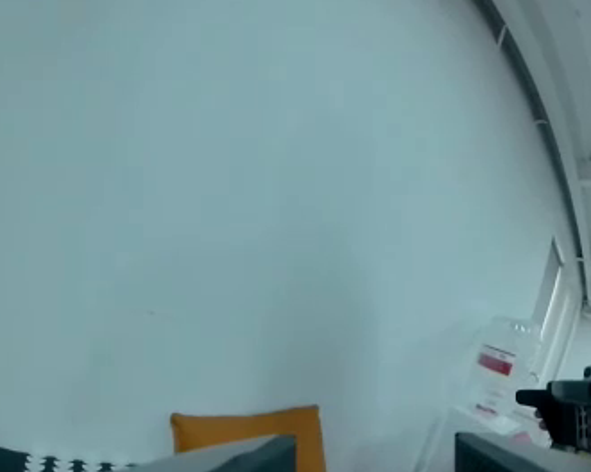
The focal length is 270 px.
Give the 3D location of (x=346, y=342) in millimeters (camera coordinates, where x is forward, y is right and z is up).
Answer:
(729, 139, -306)

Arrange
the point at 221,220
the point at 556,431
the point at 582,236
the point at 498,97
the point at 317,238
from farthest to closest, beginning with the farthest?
1. the point at 582,236
2. the point at 498,97
3. the point at 317,238
4. the point at 221,220
5. the point at 556,431

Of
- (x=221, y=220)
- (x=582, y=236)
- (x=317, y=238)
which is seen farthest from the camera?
(x=582, y=236)

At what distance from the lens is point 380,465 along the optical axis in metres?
0.814

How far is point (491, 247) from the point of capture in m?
1.099

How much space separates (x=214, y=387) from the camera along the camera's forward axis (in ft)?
1.851

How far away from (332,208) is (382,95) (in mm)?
386

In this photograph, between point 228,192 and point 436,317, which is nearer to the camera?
point 228,192

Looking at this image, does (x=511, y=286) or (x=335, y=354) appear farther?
(x=511, y=286)

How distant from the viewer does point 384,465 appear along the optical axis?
82.7cm

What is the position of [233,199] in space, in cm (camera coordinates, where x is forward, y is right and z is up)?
(59.5, -12.9, 7.7)

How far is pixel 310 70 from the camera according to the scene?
662 millimetres

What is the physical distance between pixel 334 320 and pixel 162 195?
50.4 cm

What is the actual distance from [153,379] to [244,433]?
23.5cm

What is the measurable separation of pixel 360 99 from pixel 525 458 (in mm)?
830

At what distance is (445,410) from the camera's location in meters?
1.003

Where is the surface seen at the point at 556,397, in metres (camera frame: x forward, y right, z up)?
(0.184, 0.305, -0.182)

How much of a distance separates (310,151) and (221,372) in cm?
55.7

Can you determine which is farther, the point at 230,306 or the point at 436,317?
the point at 436,317

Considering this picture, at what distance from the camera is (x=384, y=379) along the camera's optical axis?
2.628 ft

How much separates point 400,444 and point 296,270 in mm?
924

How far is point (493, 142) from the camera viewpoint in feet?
3.490

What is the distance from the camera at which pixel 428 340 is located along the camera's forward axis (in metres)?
0.905
